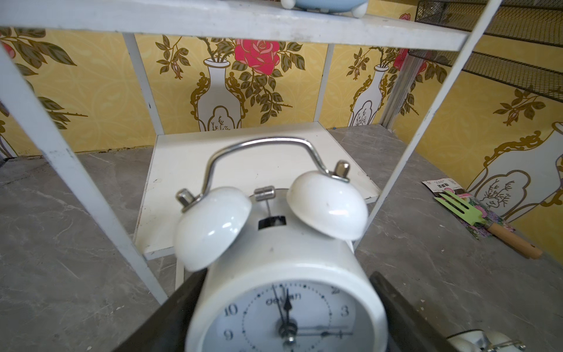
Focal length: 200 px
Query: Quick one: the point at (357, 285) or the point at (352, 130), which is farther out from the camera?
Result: the point at (352, 130)
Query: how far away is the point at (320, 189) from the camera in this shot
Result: approximately 76 mm
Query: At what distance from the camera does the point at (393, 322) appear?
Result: approximately 71 mm
